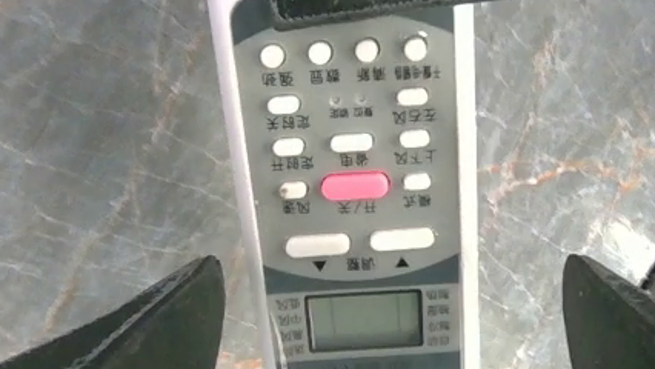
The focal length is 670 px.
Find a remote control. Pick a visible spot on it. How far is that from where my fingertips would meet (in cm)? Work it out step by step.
Where the fingertips would meet: at (390, 271), depth ≈ 14.9 cm
Remote control: at (349, 93), depth ≈ 13.7 cm
Forward = object depth - fingertip depth = 13.7 - 14.9 = -1.2 cm
Right of the fingertips ≈ -0.8 cm
Down from the fingertips ≈ -3.8 cm
Distance = √(forward² + right² + down²) = √((-1.2)² + (-0.8)² + (-3.8)²) = 4.1 cm
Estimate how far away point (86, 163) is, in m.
0.228
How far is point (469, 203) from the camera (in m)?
0.146
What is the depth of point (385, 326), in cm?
15.3
